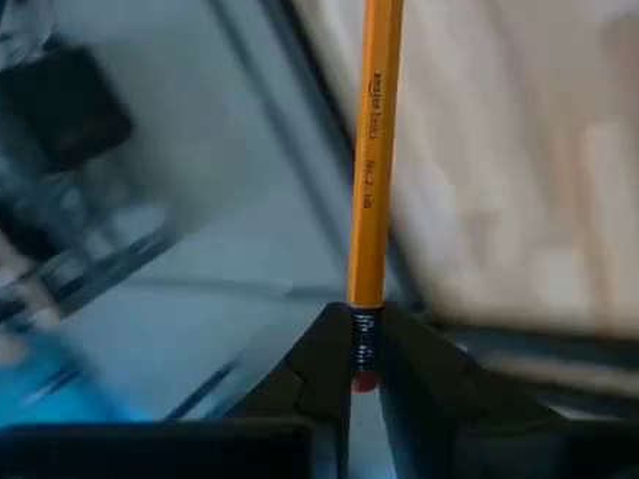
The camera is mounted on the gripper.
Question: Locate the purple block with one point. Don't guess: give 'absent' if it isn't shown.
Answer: absent

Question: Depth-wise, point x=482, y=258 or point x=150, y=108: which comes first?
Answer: point x=482, y=258

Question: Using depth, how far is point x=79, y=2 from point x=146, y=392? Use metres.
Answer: 3.00

